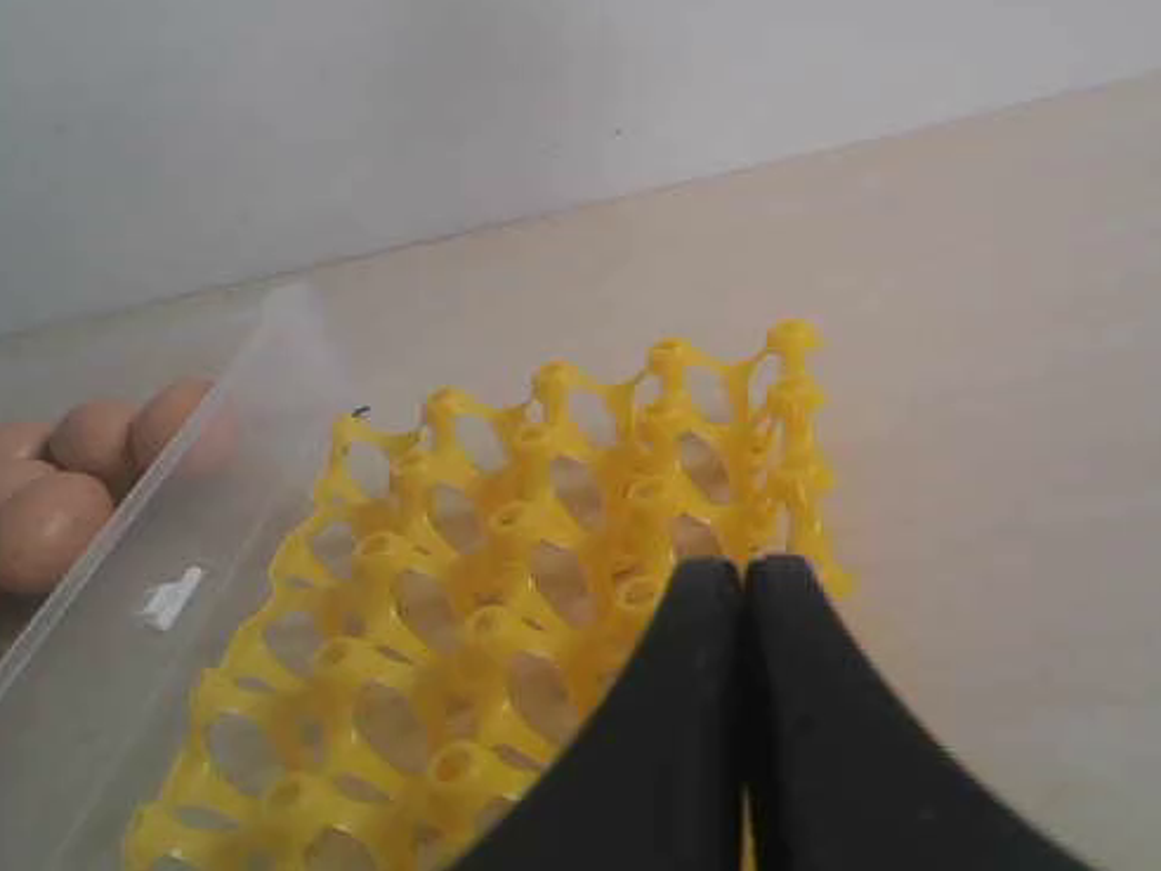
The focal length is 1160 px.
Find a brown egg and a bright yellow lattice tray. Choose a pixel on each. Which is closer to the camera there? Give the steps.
Brown egg: pixel (86, 442), depth ~ 52.4 cm
Bright yellow lattice tray: pixel (385, 773), depth ~ 35.3 cm
Comparison: 35.3 < 52.4
Answer: bright yellow lattice tray
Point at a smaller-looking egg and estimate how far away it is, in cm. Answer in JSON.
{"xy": [17, 437], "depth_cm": 54.3}
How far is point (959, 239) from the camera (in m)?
0.573
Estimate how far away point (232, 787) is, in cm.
36.2
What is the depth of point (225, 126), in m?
0.709
